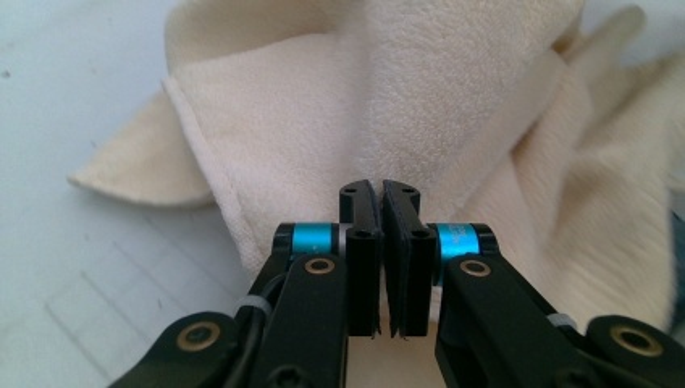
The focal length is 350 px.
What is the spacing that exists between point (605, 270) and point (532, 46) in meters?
0.118

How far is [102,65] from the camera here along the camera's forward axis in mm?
256

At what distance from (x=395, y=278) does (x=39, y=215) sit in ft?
0.688

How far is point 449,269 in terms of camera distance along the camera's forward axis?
72 mm

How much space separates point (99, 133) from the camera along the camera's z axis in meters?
0.223

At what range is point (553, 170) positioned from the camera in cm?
18.4

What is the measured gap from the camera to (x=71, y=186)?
0.665 ft

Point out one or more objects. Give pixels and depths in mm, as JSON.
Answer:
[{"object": "towel", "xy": [420, 97], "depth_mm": 131}]

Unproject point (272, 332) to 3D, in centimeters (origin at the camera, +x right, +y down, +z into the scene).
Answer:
(-1.1, 2.2, 5.5)

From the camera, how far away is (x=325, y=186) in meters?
0.160

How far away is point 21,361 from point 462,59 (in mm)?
229

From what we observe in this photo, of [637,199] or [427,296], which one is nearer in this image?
[427,296]

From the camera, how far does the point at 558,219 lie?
0.189 metres

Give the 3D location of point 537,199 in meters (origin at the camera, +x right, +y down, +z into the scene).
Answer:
(0.101, 0.003, 0.181)

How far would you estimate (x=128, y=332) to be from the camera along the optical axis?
0.164 metres

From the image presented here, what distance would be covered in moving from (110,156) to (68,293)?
0.277 feet

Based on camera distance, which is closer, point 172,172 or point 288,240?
point 288,240

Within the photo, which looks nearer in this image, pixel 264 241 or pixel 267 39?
pixel 264 241
